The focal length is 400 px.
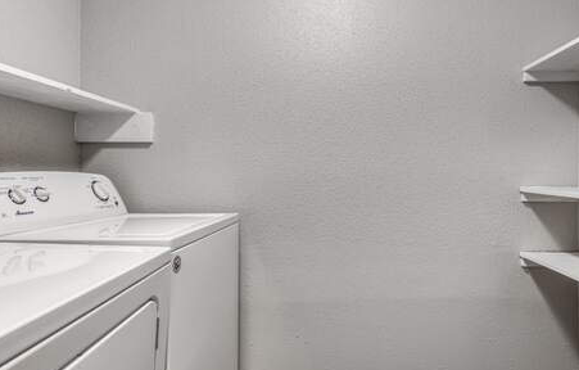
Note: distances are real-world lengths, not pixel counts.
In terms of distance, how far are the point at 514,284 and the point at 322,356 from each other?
0.86m

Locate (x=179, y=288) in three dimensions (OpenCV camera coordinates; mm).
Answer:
(-264, 252, 1010)

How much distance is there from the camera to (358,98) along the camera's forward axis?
5.44 feet

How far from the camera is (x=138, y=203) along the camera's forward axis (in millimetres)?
1772

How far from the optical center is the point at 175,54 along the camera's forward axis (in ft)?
5.75

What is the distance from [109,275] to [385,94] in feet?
4.24

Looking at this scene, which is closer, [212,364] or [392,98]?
[212,364]

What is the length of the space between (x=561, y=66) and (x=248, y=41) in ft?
4.20

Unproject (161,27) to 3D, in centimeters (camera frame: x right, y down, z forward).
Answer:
(-53, -67, 175)

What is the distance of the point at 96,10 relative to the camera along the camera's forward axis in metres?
1.79

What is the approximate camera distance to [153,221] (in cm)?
142

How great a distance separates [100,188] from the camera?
5.31 ft

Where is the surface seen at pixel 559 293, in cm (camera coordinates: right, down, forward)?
(114, 46, 156)

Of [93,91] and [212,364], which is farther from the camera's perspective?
[93,91]

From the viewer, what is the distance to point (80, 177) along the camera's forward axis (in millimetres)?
1553

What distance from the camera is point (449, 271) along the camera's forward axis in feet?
5.31

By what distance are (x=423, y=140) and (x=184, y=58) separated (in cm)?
107

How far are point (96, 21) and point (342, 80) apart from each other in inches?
42.2

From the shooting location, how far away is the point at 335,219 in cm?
167

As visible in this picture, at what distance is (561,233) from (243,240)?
1.35 m

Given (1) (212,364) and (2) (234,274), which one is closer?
(1) (212,364)
